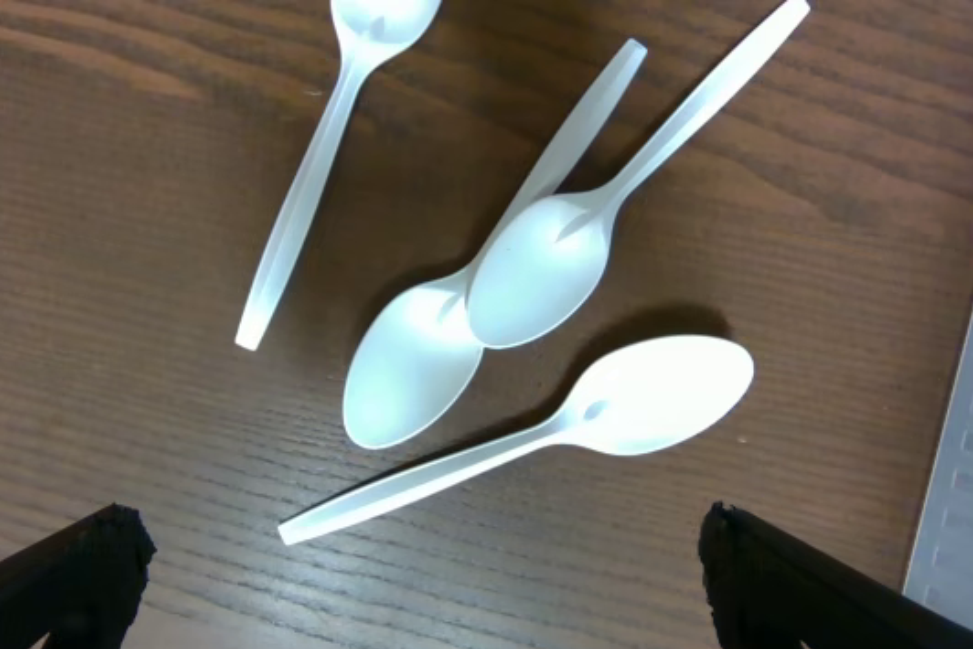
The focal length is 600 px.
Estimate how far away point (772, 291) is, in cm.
20.9
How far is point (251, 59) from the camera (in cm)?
20.5
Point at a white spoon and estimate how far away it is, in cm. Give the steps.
Location: (659, 390)
Edges: (307, 510), (753, 362)
Apparent span = √((753 − 307)² + (510 − 362)²) = 470 px
Physical span ≈ 15.8 cm
Depth = focal length × physical span ÷ apparent span = 600 × 15.8 ÷ 470 = 20.2 cm
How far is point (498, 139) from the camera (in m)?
0.207
